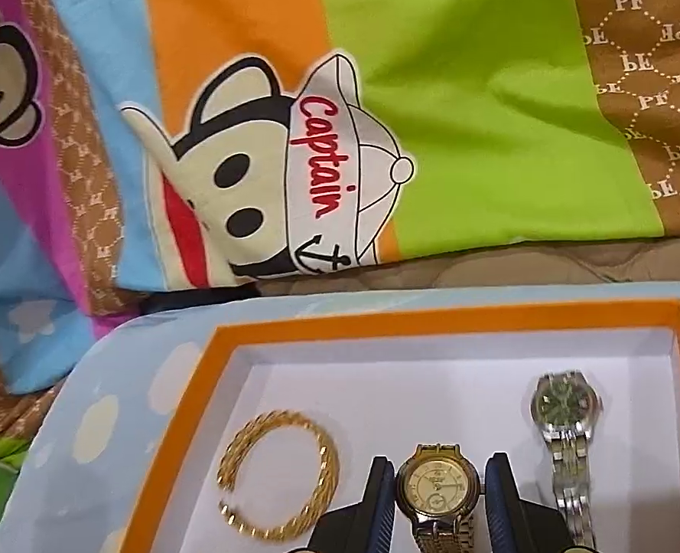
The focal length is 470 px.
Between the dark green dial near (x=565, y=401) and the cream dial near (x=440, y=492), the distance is 7.1 centimetres.
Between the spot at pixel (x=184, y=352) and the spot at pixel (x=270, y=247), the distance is 8.7 centimetres.
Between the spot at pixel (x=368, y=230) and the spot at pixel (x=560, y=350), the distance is 15.6 centimetres.
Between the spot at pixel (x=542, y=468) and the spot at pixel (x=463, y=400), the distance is 4.2 centimetres.
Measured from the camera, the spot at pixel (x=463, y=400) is 17.2 centimetres away.
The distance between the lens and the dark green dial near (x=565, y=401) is 14.7 centimetres.
